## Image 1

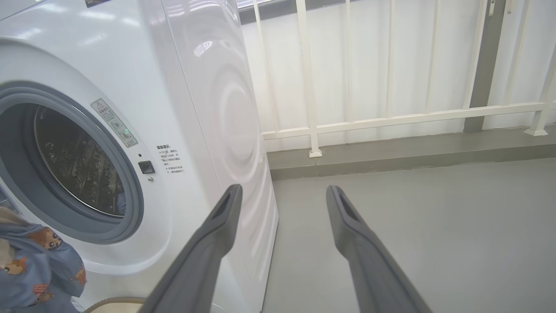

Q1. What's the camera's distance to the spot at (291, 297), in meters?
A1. 0.610 meters

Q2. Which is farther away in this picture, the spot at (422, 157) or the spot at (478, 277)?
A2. The spot at (422, 157)

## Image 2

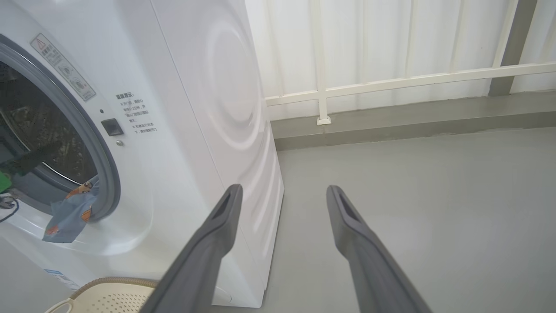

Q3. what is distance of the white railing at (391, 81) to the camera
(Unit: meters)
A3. 1.048 meters

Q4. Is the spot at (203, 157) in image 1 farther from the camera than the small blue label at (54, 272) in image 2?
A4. Nope

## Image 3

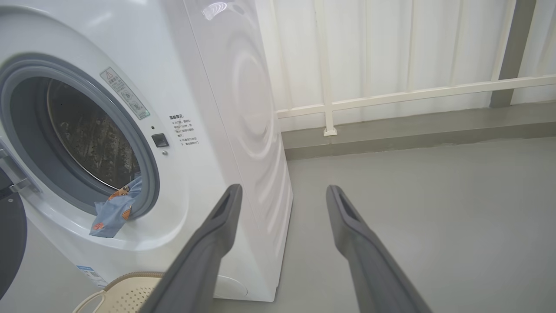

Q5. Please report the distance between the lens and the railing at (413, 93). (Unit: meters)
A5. 1.099 meters

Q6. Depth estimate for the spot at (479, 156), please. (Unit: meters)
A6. 0.917 meters

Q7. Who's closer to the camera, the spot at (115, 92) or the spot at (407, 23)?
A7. The spot at (115, 92)

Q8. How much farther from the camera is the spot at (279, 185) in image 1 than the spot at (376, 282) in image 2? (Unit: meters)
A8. 1.137 meters

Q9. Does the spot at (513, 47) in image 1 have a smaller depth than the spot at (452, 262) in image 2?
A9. Nope

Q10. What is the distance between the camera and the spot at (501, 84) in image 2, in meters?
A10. 1.063 meters

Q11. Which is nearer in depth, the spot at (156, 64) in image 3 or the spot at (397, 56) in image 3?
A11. The spot at (156, 64) in image 3

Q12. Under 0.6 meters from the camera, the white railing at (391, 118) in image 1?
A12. Nope

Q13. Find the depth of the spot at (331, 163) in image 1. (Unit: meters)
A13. 1.188 meters

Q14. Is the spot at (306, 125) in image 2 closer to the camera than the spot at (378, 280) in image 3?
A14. Nope

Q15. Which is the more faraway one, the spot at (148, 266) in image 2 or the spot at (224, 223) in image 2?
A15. The spot at (148, 266) in image 2

